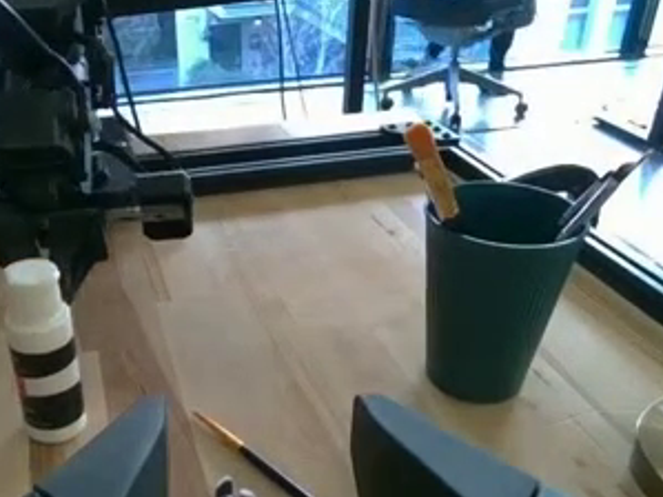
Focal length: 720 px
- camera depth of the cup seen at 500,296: 15.0 in
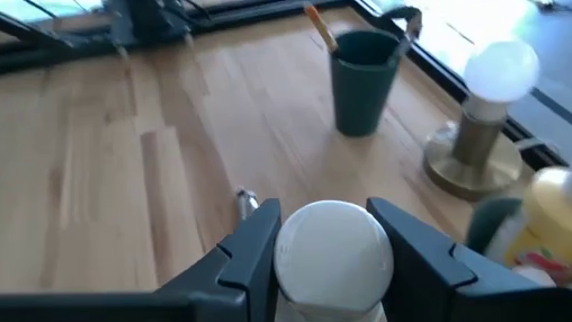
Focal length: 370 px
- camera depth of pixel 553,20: 90.7 in
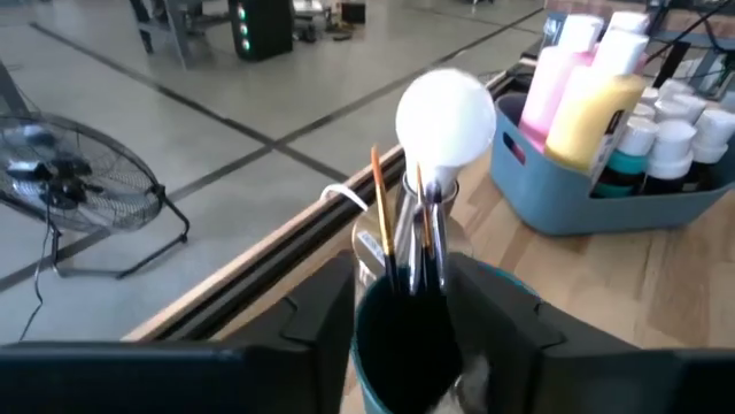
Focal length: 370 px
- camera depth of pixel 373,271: 10.5 in
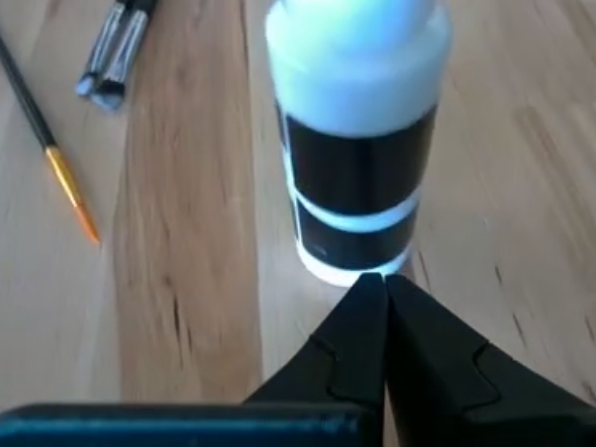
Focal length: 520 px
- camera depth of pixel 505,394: 2.3 in
